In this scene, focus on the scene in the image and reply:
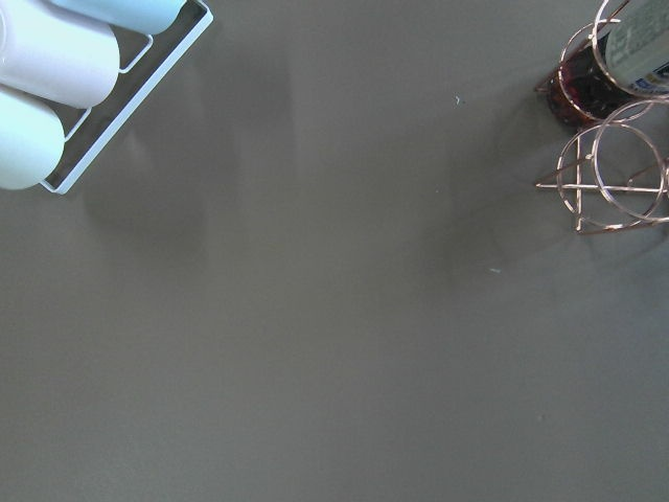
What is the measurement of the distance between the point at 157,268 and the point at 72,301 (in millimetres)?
86

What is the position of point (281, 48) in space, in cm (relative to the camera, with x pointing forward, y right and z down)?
(45.9, -5.0, -19.4)

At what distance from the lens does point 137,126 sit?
1.511 ft

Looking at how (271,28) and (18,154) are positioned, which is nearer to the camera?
(18,154)

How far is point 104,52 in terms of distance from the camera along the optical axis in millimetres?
354

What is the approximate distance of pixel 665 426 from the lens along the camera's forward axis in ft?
1.435

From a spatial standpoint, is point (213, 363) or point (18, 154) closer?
point (18, 154)

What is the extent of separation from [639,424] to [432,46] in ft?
1.295

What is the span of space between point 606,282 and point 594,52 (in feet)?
0.681

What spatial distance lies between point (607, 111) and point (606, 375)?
23.3 cm

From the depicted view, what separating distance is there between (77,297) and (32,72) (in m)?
0.211

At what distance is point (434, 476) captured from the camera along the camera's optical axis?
0.441m

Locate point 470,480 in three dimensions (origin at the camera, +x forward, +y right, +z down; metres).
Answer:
(0.440, 0.123, 0.206)

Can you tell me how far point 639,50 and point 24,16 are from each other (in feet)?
1.294

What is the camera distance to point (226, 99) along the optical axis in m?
0.459

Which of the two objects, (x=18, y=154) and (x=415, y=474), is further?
(x=415, y=474)

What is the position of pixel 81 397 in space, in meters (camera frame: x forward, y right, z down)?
(0.452, -0.237, 0.134)

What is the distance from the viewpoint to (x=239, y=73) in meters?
0.460

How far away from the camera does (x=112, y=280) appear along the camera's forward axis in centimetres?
45.6

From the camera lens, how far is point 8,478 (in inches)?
17.78

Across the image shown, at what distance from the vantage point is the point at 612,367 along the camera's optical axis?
441 millimetres
